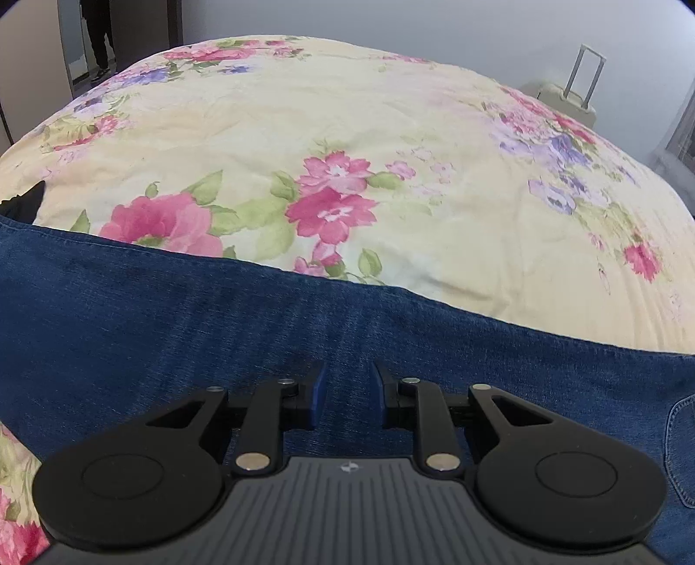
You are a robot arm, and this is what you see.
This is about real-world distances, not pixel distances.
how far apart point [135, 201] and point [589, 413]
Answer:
17.1 inches
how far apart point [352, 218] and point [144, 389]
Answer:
8.0 inches
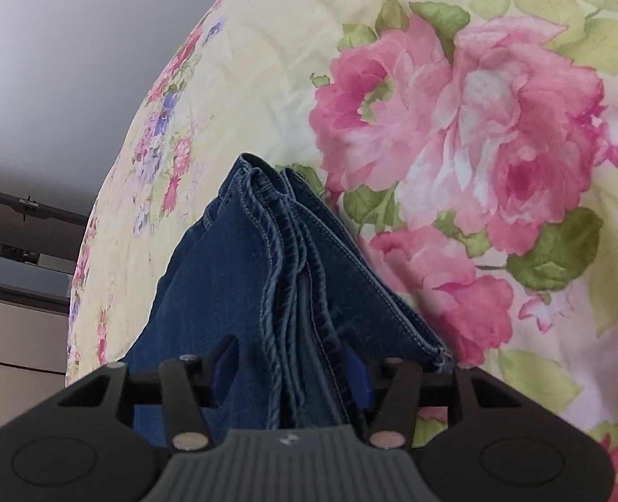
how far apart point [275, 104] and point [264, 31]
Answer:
6.0 inches
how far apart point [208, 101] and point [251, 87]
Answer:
4.4 inches
